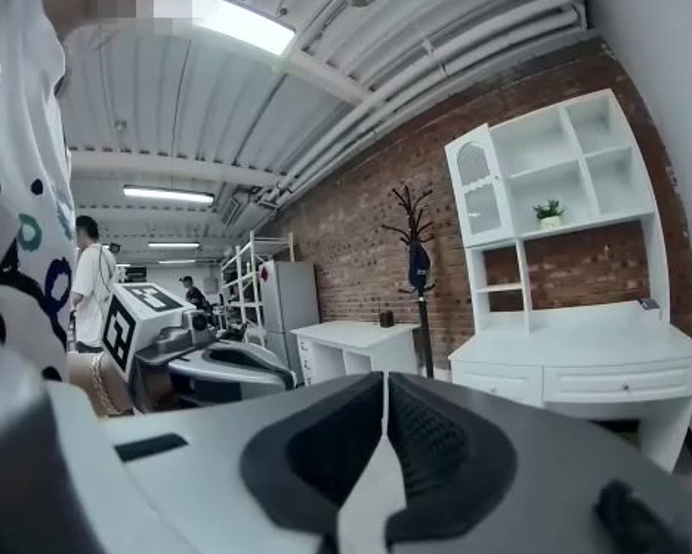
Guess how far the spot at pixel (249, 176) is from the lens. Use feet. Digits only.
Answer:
9.8
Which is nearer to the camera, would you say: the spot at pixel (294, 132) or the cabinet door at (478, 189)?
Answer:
cabinet door at (478, 189)
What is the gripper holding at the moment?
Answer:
The gripper doesn't appear to be holding anything.
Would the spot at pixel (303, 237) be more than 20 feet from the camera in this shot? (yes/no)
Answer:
no
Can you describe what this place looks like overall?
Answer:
It is an indoor workspace with a brick wall, a white ceiling with exposed pipes and bright strip lights. White furniture, a dark coat stand and a fridge line the wall on the right. On the left are people and another gripper-like device with black-and-white square markers.
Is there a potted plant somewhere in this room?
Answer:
Yes, a small green plant in a pale pot sits on a shelf of the white hutch.
